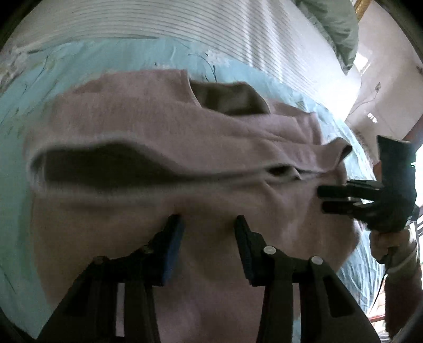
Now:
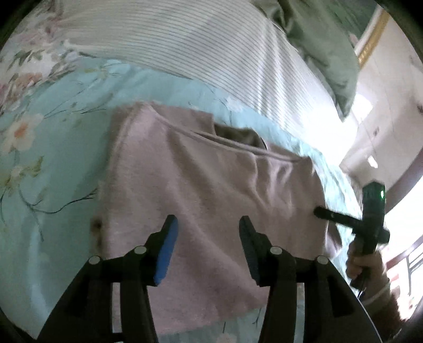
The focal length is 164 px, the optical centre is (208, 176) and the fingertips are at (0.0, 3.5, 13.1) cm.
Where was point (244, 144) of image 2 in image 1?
[235, 102]
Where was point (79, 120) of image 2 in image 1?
[22, 125]
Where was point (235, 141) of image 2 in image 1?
[223, 100]
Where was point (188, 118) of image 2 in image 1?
[153, 81]
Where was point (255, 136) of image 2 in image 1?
[250, 91]
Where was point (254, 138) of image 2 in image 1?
[250, 93]
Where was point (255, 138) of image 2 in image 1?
[250, 93]
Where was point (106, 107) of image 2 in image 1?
[50, 96]
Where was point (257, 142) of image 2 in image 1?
[253, 98]
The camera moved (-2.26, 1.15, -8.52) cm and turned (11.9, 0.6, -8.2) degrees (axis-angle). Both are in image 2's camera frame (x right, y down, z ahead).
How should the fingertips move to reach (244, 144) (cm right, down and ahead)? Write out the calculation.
Same point in image 1: (235, 102)
Lens distortion: small
With the camera's turn undone = (235, 102) rotated by (-11.9, -0.6, 8.2) degrees = (239, 144)
Shift in x = 239 - 244 = -5 px, too small to triangulate
Depth by eye ≈ 31.1 cm
Right of the camera ≈ 7.0 cm
Down from the camera ≈ -6.2 cm
Offset = (right, down, depth) - fingertips = (7.0, -6.2, 31.1) - (0.0, 3.5, 13.1) = (7.0, -9.7, 18.0) cm
Between the fingers? no
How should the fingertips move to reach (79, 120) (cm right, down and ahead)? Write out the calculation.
Same point in image 1: (22, 125)
Lens distortion: too large to triangulate
Depth by eye ≈ 18.4 cm
Right of the camera ≈ -20.0 cm
Down from the camera ≈ -8.7 cm
Offset = (right, down, depth) - fingertips = (-20.0, -8.7, 18.4) - (0.0, 3.5, 13.1) = (-20.0, -12.2, 5.3) cm
Between the fingers? no
